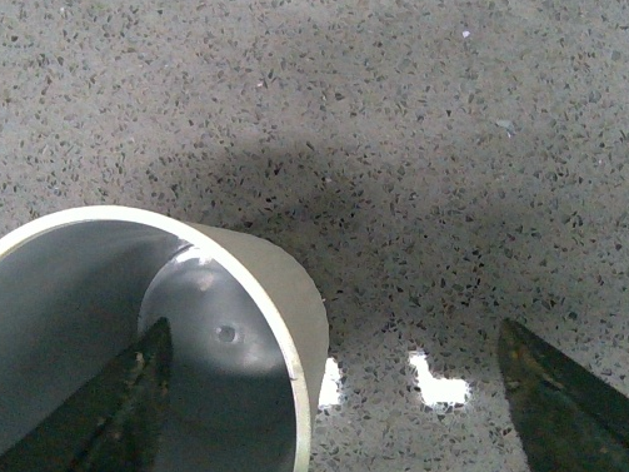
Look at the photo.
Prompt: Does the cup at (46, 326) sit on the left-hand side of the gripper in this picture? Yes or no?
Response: yes

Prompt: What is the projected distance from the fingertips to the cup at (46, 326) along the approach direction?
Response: 2.2 cm

